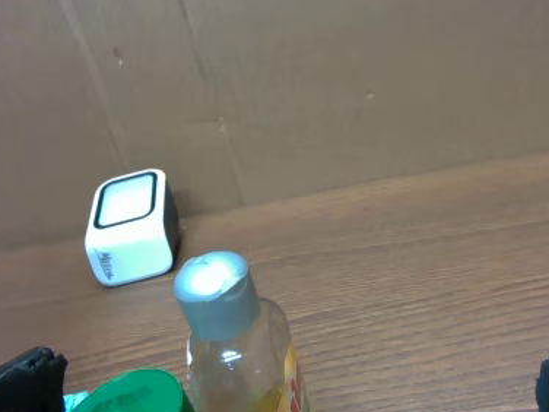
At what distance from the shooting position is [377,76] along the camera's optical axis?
56.4 centimetres

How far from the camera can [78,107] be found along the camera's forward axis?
2.101 ft

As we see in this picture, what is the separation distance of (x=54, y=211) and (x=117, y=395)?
522mm

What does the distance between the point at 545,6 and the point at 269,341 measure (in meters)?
0.513

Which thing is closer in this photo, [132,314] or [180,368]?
[180,368]

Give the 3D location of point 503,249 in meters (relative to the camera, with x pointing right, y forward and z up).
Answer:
(0.211, 0.420, -0.040)

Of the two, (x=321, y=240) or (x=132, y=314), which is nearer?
(x=132, y=314)

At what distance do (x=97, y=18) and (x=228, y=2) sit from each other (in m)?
0.163

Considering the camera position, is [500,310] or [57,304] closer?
[500,310]

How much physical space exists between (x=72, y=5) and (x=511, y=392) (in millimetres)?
606

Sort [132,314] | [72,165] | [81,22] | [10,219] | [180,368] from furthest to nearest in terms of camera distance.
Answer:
[10,219], [72,165], [81,22], [132,314], [180,368]

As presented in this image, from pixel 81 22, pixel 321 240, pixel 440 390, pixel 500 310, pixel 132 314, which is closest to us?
pixel 440 390

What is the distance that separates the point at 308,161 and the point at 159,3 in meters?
0.261

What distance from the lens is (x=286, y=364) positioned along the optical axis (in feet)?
0.679

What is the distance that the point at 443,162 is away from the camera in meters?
0.600

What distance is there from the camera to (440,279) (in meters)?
0.406

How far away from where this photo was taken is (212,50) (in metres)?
0.580

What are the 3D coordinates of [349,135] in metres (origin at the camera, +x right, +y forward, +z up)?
(0.098, 0.603, 0.091)

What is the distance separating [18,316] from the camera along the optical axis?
1.807 feet

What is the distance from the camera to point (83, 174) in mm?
685

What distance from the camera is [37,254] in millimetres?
697

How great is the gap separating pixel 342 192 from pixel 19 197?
47.0 cm

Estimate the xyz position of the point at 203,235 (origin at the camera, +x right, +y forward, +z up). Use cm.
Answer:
(-8.8, 61.3, -3.8)
